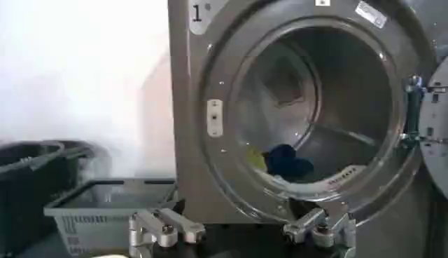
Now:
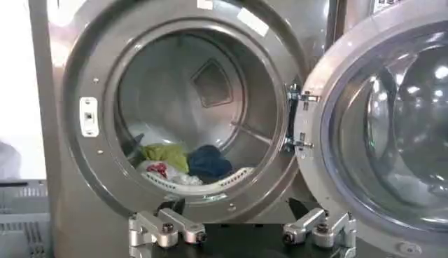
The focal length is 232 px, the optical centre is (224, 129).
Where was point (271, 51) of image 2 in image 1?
[389, 44]
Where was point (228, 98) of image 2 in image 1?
[300, 97]
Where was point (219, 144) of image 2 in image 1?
[292, 143]
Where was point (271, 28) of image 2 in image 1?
[391, 19]
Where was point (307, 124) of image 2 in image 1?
[437, 118]
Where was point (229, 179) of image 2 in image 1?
[336, 177]
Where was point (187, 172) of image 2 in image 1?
[266, 171]
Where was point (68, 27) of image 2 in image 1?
[203, 35]
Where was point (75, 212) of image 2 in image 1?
[201, 208]
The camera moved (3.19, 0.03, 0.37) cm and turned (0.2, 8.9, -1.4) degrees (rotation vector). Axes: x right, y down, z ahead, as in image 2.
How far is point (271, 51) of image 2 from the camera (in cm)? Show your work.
Match in image 1: (389, 44)
Lens distortion: small
Without the rotation = (389, 44) rotated by (-0.2, -8.9, 1.4) degrees = (341, 56)
Parallax in x = 341 - 271 = 70 px
Pixels from centre = 341 - 224 = 117 px
Depth = (focal length * move right - pixels from centre * move ahead) / parallax = (232 * 3.19 - 117 * 0.37) / 70 = (740.08 - 43.29) / 70 = 696.79 / 70 = 10.0 cm
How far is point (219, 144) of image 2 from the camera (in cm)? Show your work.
Match in image 1: (292, 143)
Lens distortion: small
Without the rotation = (292, 143) rotated by (-0.2, -8.9, 1.4) degrees = (254, 145)
Parallax in x = 254 - 219 = 35 px
Pixels from centre = 254 - 224 = 30 px
Depth = (focal length * move right - pixels from centre * move ahead) / parallax = (232 * 3.19 - 30 * 0.37) / 35 = (740.08 - 11.1) / 35 = 728.98 / 35 = 20.8 cm
